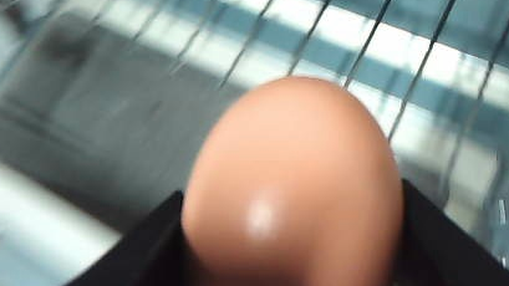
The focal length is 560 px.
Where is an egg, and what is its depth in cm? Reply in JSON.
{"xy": [294, 207], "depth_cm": 8.8}
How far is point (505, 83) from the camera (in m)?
0.241
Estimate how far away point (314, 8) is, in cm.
29.3
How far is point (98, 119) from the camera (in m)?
0.313
